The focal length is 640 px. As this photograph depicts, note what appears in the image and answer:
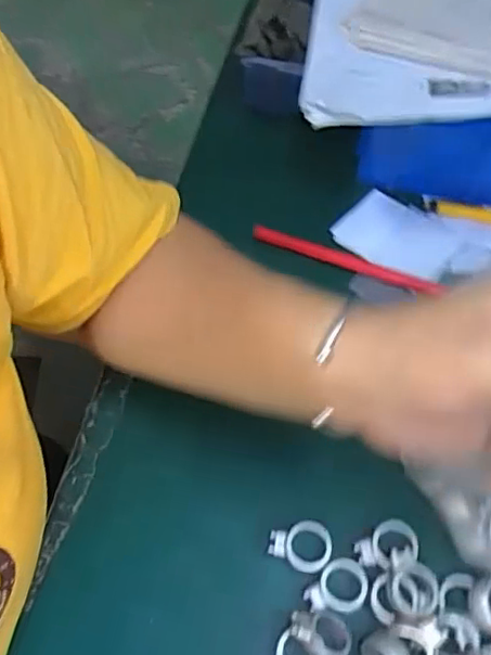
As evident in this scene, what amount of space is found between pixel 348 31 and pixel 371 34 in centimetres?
1.6

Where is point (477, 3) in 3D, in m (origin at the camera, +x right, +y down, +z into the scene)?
(0.154, -0.215, 0.441)

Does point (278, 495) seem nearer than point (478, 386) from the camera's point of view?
No

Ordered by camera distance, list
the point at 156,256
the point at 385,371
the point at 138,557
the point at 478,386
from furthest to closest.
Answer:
1. the point at 138,557
2. the point at 156,256
3. the point at 385,371
4. the point at 478,386

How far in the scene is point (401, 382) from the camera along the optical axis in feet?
0.823

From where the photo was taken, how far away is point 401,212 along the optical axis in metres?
0.482

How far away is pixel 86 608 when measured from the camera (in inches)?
13.78

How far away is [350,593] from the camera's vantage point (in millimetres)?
346

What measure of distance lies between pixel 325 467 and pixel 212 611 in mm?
102

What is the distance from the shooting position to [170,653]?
1.111 ft

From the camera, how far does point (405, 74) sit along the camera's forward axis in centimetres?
42.1

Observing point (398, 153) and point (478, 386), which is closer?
point (478, 386)

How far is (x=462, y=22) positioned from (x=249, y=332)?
11.13 inches

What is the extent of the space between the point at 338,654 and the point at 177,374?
0.540 feet

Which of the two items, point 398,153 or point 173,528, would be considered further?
point 398,153

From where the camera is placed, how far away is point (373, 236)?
1.558 ft

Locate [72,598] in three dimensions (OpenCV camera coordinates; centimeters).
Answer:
(-9.7, 15.2, 35.3)

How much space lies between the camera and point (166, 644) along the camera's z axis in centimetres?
34.1

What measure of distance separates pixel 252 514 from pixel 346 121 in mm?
247

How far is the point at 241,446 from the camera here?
39.2 cm

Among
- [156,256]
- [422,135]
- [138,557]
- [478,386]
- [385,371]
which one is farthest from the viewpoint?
[422,135]

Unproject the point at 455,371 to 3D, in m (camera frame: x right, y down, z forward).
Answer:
(0.076, 0.016, 0.236)

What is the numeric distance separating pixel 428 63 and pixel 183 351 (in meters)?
0.254
